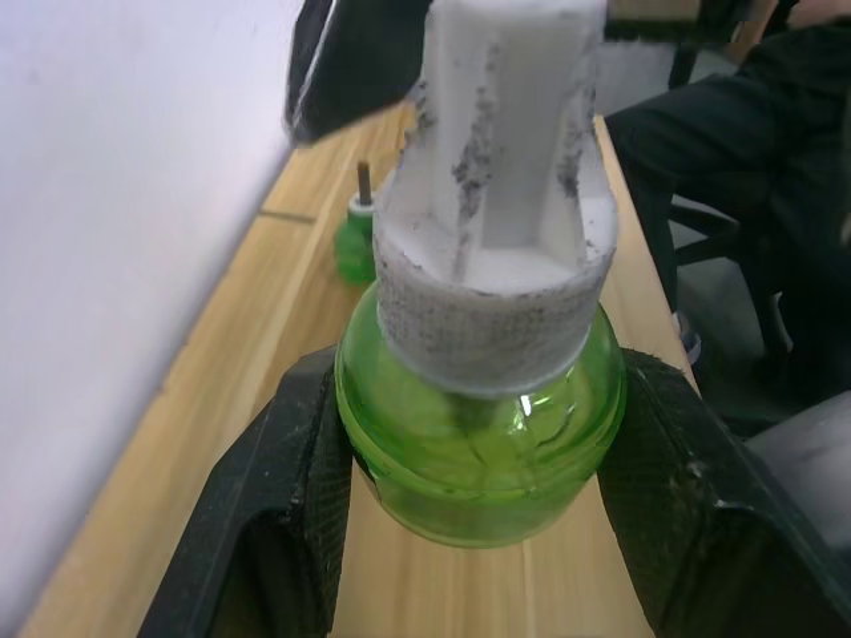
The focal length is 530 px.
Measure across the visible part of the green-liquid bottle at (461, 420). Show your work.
True size ≈ 3.8 cm
Opposite edges: (339, 408), (613, 436)
Size in pixels = √((613 − 339)² + (436 − 408)²) = 275 px
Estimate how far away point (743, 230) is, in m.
0.925
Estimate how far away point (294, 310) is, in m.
0.309
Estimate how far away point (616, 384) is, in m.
0.074
